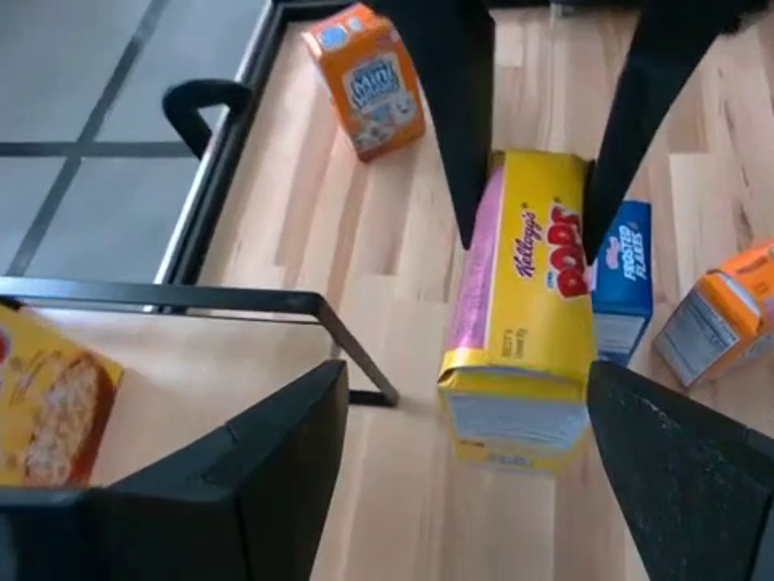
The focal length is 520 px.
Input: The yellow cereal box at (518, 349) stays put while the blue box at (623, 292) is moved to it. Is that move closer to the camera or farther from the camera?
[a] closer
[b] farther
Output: a
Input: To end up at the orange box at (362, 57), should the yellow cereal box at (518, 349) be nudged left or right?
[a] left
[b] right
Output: a
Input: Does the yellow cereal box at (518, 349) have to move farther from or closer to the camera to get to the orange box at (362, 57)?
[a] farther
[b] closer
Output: a
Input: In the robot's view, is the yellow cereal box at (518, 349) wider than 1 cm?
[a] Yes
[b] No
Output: a
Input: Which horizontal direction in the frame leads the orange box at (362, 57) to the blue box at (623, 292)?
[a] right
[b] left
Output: a
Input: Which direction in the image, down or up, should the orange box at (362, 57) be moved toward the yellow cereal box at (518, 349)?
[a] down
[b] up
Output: a
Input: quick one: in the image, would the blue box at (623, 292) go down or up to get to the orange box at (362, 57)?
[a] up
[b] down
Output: a
